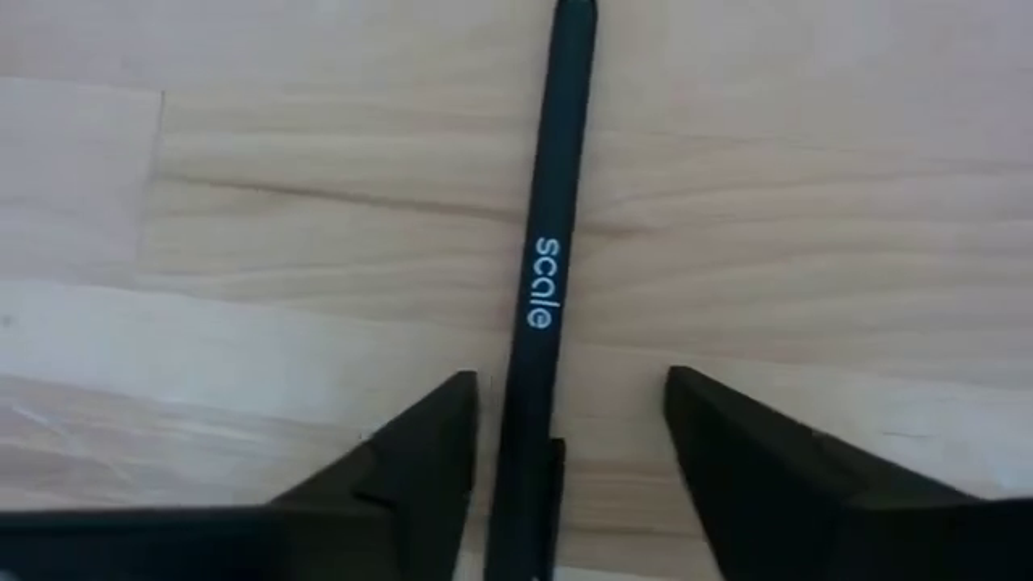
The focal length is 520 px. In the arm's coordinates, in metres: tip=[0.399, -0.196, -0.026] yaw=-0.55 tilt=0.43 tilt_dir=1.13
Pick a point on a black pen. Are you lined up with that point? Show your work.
Black pen: at (541, 291)
Spot straight below the gripper: (568, 387)
Gap right in the image ~ -0.005 m
Gap up in the image ~ 0.019 m
Image right, in the arm's axes = (cos(yaw), sin(yaw)) = (cos(-0.55), sin(-0.55)) = (0.853, -0.523)
Image up, in the arm's axes = (-sin(yaw), cos(yaw)) = (0.523, 0.853)
Move = gap right * image right + gap up * image up = -0.005 * (0.853, -0.523) + 0.019 * (0.523, 0.853) = (0.006, 0.019) m
New position = tip + move = (0.399, -0.196) + (0.006, 0.019) = (0.405, -0.177) m
Length of the move = sqrt(0.006**2 + 0.019**2) = 0.01992 m
Lined up (within 0.02 m)? 0.01992 < 0.02, so yes
